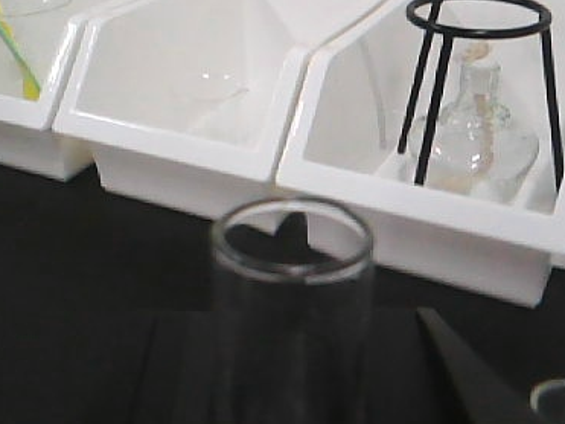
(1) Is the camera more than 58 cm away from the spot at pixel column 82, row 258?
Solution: no
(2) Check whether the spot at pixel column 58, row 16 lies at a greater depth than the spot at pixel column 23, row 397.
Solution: yes
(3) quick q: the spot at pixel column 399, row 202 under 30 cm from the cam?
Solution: no
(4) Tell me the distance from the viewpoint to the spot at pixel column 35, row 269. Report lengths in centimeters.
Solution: 43.8 cm
